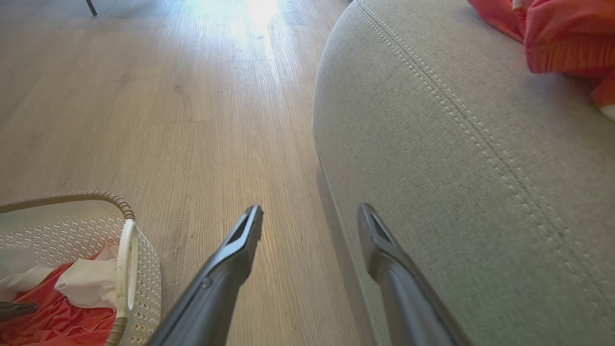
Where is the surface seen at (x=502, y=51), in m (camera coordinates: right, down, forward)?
(0.154, -0.096, 0.181)

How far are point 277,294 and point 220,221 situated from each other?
0.563 feet

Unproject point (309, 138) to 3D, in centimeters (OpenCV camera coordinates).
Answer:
(0.8, -8.7, 60.2)

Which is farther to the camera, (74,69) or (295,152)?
(74,69)

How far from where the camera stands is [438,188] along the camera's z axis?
17.0 cm

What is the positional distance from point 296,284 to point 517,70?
38.5 cm

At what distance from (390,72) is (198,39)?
908mm

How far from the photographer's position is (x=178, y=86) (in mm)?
696

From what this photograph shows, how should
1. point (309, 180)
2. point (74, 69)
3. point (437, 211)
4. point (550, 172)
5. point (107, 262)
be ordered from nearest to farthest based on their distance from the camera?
point (550, 172) → point (437, 211) → point (107, 262) → point (309, 180) → point (74, 69)

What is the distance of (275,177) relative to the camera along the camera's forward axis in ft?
1.728

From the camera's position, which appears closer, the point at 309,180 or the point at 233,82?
the point at 309,180

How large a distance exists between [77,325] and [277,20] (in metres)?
1.132

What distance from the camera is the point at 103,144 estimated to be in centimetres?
55.0

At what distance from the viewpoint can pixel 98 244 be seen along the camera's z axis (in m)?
0.317

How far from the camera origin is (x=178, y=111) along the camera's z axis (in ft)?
2.079

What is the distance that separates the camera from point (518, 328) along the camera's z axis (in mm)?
118

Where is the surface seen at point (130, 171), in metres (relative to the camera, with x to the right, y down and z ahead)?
(-0.377, -0.004, 0.510)

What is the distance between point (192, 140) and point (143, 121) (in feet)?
0.503

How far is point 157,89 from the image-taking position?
0.683 meters

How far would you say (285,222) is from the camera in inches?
18.22

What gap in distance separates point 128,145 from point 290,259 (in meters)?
0.462

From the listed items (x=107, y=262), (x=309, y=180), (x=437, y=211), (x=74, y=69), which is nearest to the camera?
(x=437, y=211)

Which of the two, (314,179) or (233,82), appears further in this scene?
(233,82)
